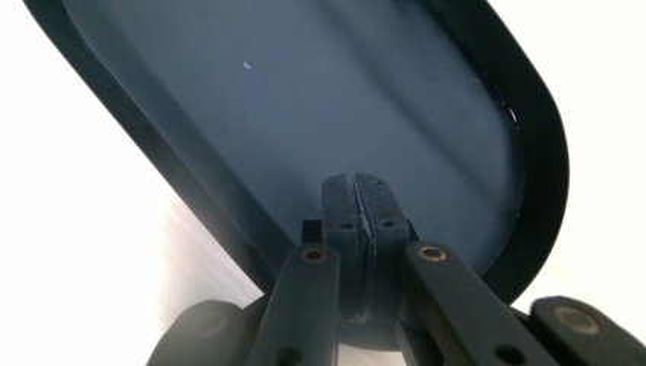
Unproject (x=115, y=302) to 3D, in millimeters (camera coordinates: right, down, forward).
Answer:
(-108, 63, 172)

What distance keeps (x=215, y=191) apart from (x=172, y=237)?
33 millimetres

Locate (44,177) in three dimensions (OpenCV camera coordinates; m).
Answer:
(-0.143, -0.003, 0.169)

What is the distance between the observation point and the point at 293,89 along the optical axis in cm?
17.1

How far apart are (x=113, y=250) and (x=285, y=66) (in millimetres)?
131

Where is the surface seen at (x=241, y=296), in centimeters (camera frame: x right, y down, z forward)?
(-4.3, 6.0, 17.4)

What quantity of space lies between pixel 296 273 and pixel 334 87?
12.5 centimetres

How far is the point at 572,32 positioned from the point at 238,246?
8.20 inches

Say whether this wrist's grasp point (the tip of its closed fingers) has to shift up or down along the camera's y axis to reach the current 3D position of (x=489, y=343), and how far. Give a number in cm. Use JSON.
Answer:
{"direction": "down", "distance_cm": 1.7}

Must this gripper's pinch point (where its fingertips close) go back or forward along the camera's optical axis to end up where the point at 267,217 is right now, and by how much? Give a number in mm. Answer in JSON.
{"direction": "forward", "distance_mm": 61}

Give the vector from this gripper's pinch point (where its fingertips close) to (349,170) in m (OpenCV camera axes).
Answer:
(0.005, -0.013, 0.062)

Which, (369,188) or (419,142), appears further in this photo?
(419,142)

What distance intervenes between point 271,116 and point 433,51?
9.1cm

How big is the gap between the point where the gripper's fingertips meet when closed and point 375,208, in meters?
0.02

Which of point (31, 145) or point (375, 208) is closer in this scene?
point (375, 208)

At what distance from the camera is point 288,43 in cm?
17.0

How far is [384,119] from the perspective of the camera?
0.568ft

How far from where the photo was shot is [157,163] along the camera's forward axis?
0.17 meters

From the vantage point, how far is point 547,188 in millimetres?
159

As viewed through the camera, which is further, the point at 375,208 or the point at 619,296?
the point at 619,296

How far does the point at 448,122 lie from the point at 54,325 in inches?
9.11

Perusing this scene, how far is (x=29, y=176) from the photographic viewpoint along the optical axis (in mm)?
169

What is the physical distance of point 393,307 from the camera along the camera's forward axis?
8.6 cm

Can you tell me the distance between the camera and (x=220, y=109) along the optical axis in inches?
6.71

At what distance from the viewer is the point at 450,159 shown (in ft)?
0.57
